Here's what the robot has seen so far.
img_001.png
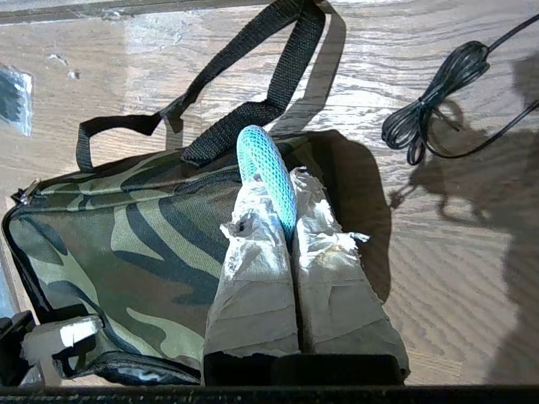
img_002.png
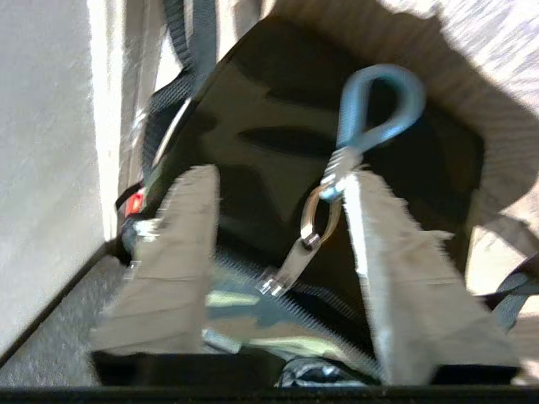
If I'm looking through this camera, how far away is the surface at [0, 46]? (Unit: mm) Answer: Roughly 217 mm
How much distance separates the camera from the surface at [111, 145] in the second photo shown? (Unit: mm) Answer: Roughly 490 mm
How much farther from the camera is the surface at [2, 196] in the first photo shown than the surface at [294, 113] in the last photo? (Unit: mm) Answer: 439 mm
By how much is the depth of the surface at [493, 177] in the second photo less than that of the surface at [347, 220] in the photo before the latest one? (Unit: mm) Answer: 112 mm
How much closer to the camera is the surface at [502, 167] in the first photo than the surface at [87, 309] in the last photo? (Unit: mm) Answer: 355 mm
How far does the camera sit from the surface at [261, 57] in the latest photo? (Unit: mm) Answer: Roughly 245 mm
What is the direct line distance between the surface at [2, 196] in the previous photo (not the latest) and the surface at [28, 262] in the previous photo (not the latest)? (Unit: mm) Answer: Roughly 409 mm
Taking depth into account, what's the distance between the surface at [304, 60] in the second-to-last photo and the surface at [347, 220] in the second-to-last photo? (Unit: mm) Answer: Roughly 179 mm
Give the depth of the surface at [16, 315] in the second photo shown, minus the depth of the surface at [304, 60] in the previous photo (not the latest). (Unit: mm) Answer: 249 mm
